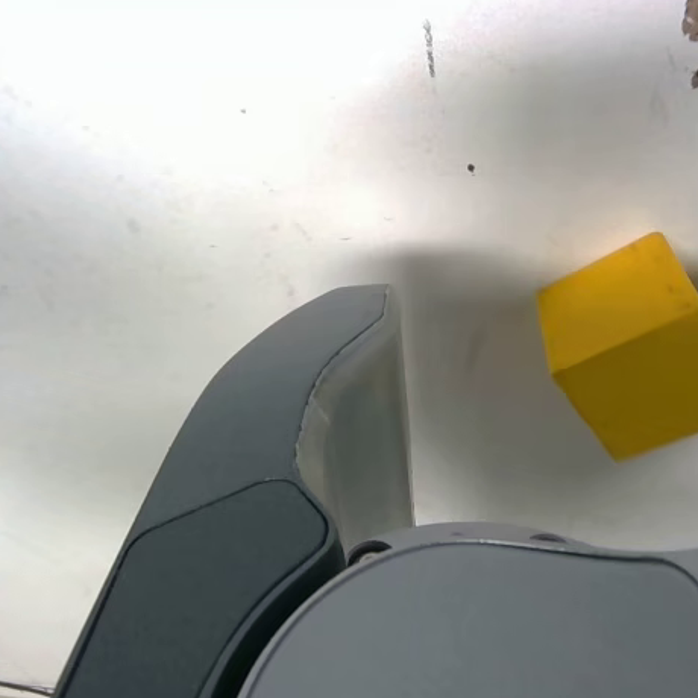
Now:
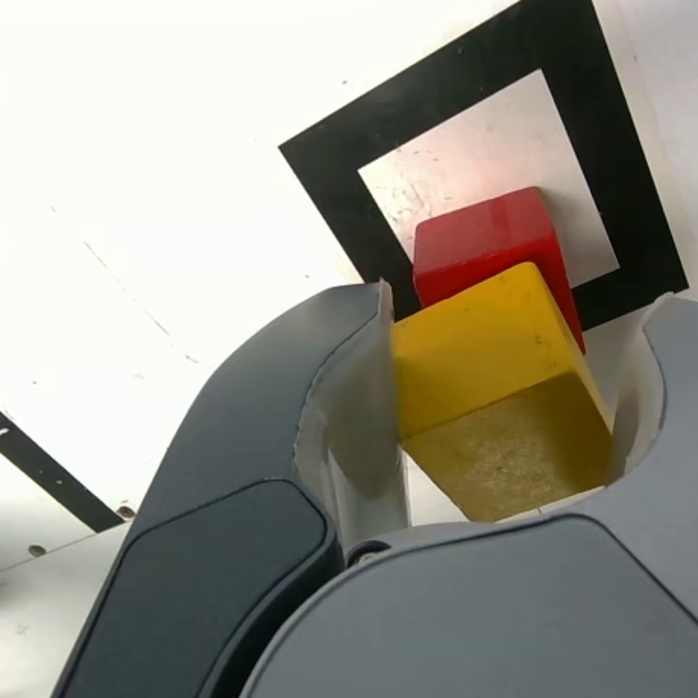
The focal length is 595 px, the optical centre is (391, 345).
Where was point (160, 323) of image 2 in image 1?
out of view
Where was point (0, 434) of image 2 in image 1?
out of view
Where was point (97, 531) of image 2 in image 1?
out of view
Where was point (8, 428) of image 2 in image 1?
out of view
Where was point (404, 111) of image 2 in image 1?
out of view
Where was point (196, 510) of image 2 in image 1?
on the gripper
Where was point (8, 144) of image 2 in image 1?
out of view
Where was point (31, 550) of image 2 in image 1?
out of view
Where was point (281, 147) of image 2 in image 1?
out of view
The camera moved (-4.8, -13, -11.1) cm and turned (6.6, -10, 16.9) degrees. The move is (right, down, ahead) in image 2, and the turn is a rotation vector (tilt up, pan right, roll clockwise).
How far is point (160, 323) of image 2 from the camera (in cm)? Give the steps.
Same point in image 1: out of view, so can't triangulate
Depth by eye ≈ 22.2 cm
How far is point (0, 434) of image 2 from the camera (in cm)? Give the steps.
Same point in image 1: out of view, so can't triangulate
Depth by eye ≈ 25.9 cm
